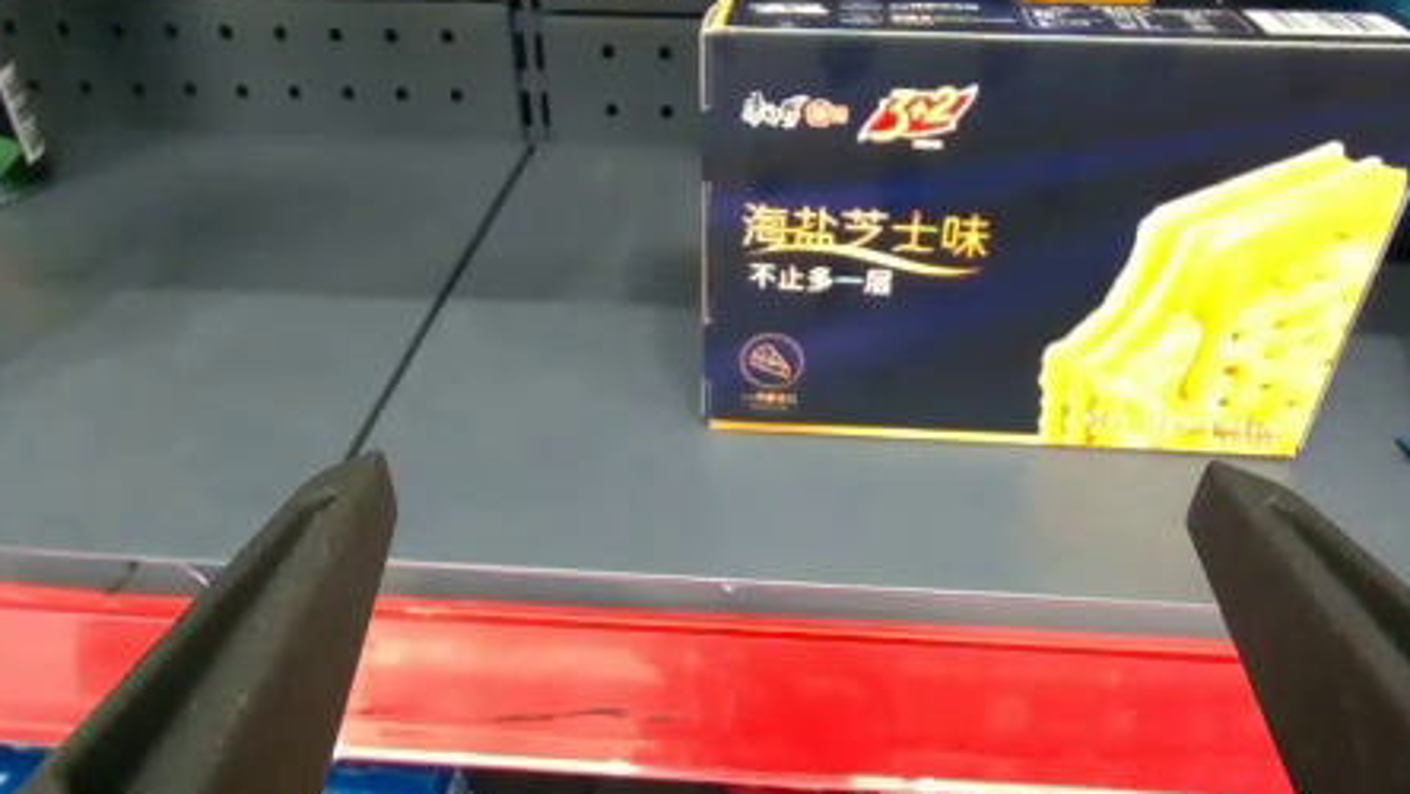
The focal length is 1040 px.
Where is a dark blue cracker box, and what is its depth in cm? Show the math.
Pixel: (1052, 201)
Endpoints: (706, 214), (1389, 237)
Span in pixels = sqrt((1389 - 706)^2 + (237 - 214)^2) = 683 px
Physical span ≈ 15.8 cm
Distance from the camera = focal length * physical span / span in pixels = 1040 * 15.8 / 683 = 24.1 cm
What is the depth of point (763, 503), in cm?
26.5
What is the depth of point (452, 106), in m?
0.45
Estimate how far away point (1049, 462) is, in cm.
27.7
